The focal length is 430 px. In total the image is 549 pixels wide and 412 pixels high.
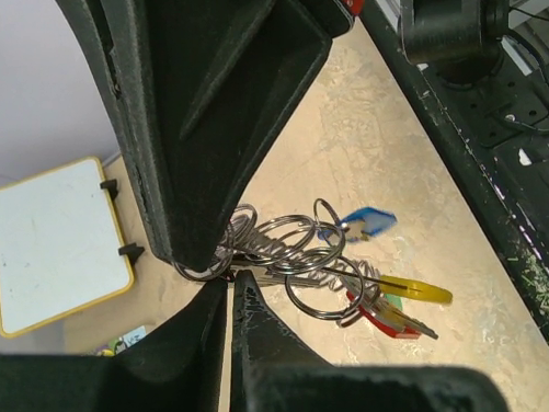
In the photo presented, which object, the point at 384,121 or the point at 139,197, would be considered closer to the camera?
the point at 139,197

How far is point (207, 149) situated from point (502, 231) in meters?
0.413

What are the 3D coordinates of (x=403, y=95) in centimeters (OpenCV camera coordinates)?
(15.8, -13.5, 52.9)

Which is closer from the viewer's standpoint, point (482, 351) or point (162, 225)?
point (162, 225)

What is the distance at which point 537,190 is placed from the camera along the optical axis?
0.428 metres

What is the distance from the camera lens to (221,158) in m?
0.120

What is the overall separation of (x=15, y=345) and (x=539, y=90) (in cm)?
83.4

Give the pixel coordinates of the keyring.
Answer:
[278, 250]

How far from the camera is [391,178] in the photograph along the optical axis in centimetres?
51.3

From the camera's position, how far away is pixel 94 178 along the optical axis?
30.65 inches

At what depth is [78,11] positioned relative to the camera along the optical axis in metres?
0.112

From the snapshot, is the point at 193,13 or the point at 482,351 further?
the point at 482,351

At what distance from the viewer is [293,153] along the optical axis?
1.957 feet

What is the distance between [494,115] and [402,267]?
0.189m

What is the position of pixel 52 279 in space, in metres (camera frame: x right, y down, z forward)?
(-0.358, 0.119, 0.667)

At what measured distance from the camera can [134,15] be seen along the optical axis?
9.7cm

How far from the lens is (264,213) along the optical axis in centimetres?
59.6

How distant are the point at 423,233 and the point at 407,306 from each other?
0.267 feet
